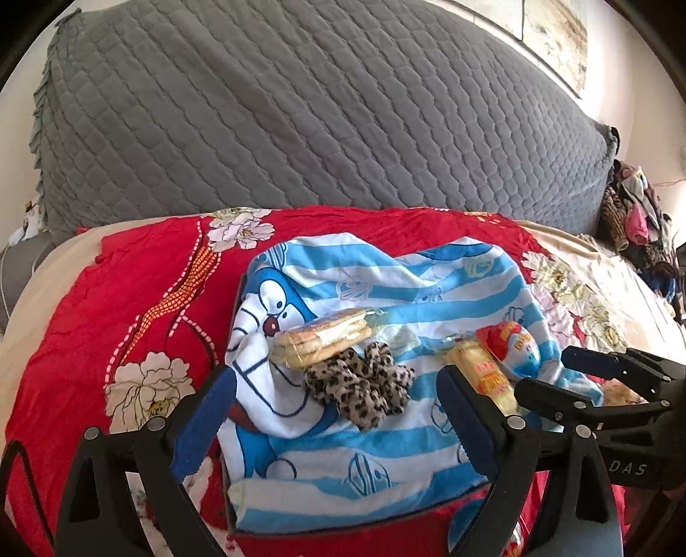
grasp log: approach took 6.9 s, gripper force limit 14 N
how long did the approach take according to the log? The approach took 6.9 s.
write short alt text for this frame A black gripper reaches toward snacks and a hair tie lying on a cartoon-print cloth on a bed.
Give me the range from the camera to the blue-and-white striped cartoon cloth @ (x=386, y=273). 247 millimeters.
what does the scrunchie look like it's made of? It looks like a soft, plush fabric.
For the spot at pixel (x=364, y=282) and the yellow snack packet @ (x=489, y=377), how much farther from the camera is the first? 75 millimeters more distance.
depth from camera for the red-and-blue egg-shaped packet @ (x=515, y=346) Roughly 188 millimeters from the viewpoint.
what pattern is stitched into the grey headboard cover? wavy diamond-like quilting
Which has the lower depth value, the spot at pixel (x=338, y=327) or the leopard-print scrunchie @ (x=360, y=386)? The leopard-print scrunchie @ (x=360, y=386), it seems.
